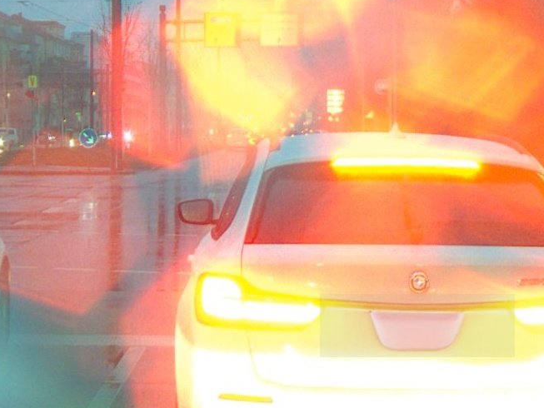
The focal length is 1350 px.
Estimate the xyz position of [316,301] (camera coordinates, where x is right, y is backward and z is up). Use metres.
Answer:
(0.16, -4.86, -0.33)

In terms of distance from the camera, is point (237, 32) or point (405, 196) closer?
point (405, 196)

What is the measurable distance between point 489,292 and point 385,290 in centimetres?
38

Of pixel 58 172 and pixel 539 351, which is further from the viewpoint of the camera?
pixel 58 172

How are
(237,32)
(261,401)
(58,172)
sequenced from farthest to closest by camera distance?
(237,32) > (58,172) > (261,401)

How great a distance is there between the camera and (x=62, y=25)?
44.4 m

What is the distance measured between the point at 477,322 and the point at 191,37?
6488 centimetres

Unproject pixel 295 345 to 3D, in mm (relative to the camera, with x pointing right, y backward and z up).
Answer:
(83, -4877, -484)

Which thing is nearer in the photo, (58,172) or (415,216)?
(415,216)

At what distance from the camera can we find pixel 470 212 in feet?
16.1

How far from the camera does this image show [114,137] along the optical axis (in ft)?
147

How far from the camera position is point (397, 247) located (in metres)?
4.88

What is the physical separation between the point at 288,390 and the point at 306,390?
9cm

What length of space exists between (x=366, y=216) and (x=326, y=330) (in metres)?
0.42

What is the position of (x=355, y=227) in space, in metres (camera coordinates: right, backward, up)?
(0.30, -4.87, -0.08)

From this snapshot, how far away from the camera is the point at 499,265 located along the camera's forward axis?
486 centimetres

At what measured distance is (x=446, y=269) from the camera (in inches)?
191

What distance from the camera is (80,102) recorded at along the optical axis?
4471 cm

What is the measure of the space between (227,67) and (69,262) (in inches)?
1036

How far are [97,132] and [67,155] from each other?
1.18 m

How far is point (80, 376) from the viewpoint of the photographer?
4772mm

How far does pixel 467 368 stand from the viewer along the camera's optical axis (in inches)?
191

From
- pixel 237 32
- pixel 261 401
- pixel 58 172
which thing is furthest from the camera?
pixel 237 32
